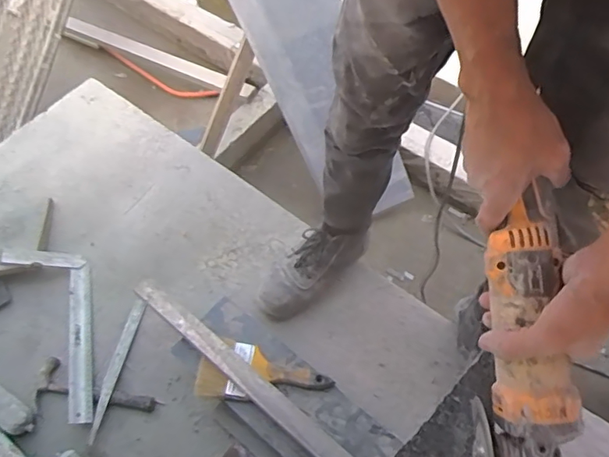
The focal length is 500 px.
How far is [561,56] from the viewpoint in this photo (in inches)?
17.99

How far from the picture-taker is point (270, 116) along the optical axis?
86.25 inches

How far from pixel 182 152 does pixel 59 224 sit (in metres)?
0.34

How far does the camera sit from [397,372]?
3.246 ft

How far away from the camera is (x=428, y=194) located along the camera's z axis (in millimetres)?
2090

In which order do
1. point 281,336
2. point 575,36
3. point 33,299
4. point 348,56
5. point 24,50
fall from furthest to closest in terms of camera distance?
point 24,50 > point 33,299 > point 281,336 > point 348,56 > point 575,36

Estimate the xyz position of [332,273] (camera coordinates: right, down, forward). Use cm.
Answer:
(5.7, 9.2, 102.7)

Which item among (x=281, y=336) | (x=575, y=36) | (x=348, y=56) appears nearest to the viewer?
(x=575, y=36)

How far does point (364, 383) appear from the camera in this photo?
975 mm

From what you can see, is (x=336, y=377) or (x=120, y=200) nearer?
(x=336, y=377)

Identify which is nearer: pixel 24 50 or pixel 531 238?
pixel 531 238

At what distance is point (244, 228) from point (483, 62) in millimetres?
819

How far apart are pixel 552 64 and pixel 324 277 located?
63.3 cm

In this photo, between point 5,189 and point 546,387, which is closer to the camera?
point 546,387

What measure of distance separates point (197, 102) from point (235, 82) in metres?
0.78

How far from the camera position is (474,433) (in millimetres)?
512

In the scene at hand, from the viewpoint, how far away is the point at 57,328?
3.416ft

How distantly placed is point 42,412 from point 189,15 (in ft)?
6.68

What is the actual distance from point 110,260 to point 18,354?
0.26 metres

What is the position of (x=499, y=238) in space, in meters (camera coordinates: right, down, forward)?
(0.184, 0.009, 0.474)

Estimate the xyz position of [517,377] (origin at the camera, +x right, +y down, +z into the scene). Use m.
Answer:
(0.194, 0.135, 0.458)

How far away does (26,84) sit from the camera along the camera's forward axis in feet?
6.71

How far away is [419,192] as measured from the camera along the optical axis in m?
2.11
